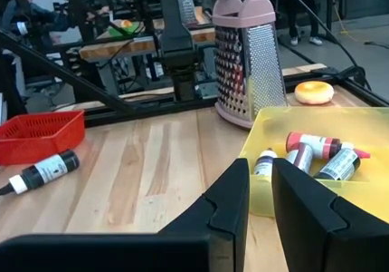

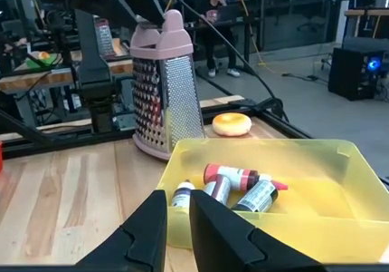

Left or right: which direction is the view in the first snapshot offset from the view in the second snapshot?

Left.

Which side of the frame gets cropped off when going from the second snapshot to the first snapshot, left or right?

Right.

